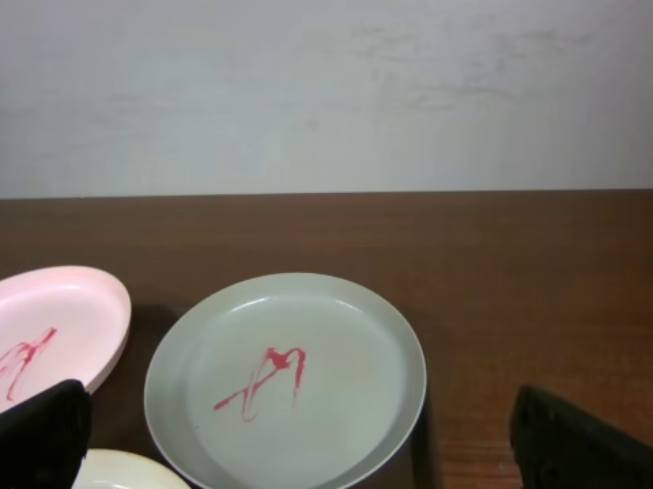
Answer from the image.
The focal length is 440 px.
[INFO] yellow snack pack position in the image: not visible
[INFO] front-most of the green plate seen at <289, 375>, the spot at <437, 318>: the green plate seen at <289, 375>
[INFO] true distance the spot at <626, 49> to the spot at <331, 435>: 55 cm
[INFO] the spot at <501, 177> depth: 62 cm
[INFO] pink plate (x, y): <3, 353>
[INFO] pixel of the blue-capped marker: not in this picture
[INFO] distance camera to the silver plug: can't see any silver plug
